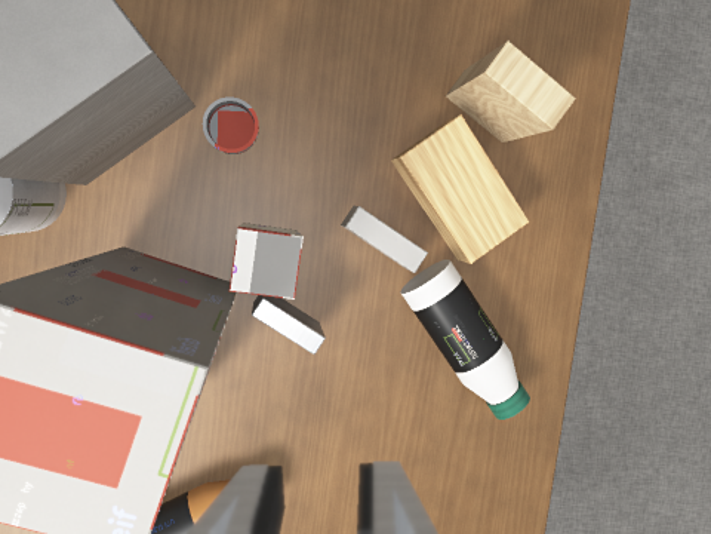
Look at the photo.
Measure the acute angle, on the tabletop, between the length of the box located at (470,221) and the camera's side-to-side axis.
55°

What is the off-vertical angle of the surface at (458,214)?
90°

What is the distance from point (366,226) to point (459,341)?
4 inches

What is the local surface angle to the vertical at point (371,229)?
89°

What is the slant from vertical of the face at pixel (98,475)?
90°

